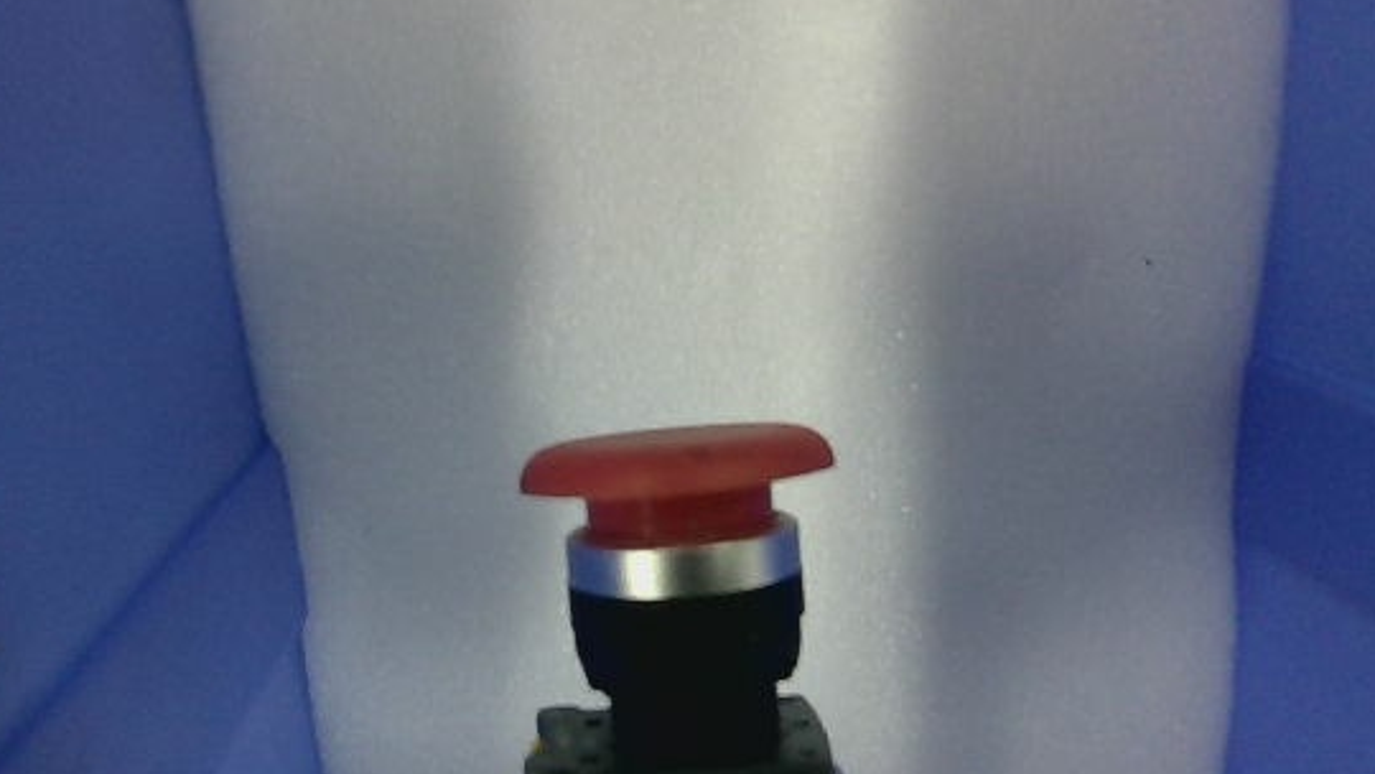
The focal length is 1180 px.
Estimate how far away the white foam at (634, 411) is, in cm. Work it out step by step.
Real size ≈ 17.0 cm
Endpoints: (266, 411), (1233, 411)
Size in the image = 1233 - 266 = 967 px
Depth = focal length × real size / size in the image = 1180 × 17.0 / 967 = 20.7 cm
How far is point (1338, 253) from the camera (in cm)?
18.4
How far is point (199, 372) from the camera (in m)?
0.18
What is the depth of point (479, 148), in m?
0.19
